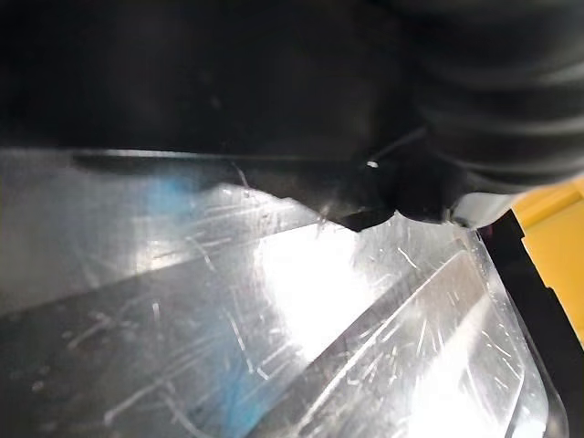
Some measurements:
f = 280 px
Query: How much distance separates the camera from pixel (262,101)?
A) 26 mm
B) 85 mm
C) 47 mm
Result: B)
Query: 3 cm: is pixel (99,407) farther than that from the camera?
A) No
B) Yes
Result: B)
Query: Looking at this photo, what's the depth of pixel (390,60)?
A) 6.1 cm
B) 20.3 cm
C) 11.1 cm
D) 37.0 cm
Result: A)
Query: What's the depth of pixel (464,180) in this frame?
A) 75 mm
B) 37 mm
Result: A)
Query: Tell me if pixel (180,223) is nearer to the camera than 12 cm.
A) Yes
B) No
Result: A)
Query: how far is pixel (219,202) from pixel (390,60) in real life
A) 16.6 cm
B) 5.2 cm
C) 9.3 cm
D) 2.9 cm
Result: B)
